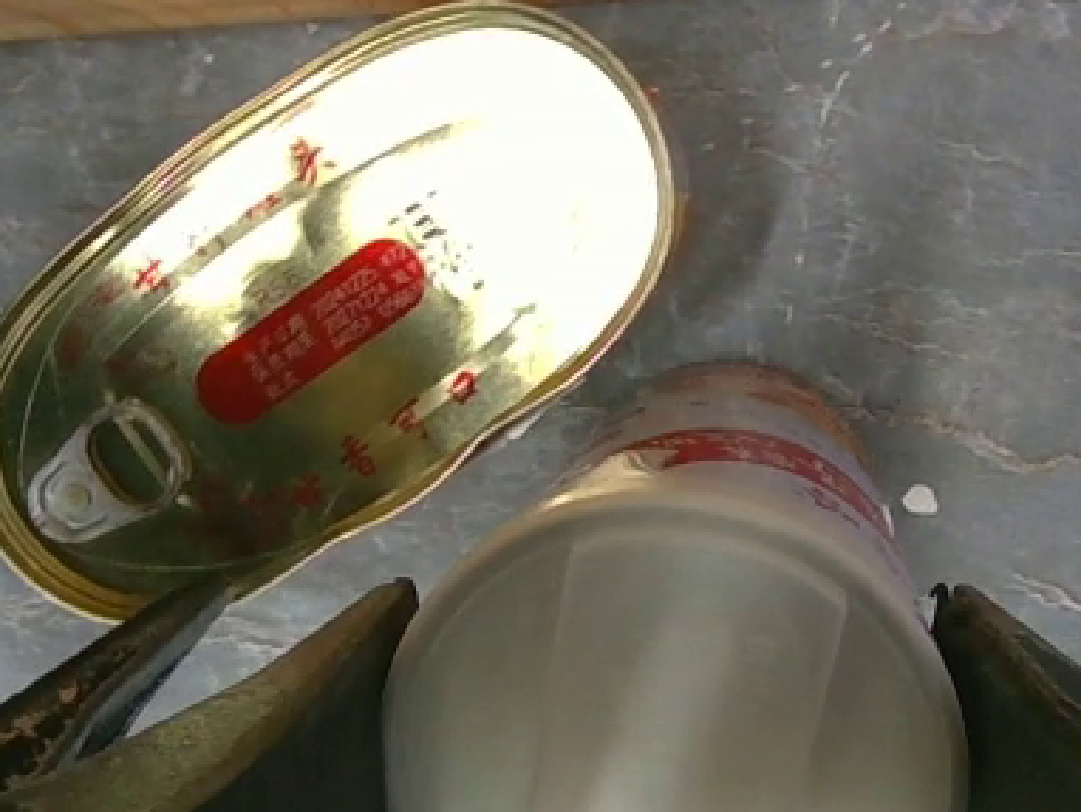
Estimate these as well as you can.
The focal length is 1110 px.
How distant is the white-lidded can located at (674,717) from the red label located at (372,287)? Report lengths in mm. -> Approximately 112 mm.
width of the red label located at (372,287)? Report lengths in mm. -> Something like 13 mm.
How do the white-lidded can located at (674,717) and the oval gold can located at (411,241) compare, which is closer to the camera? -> The white-lidded can is closest.
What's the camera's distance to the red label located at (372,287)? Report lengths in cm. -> Approximately 19.5 cm.
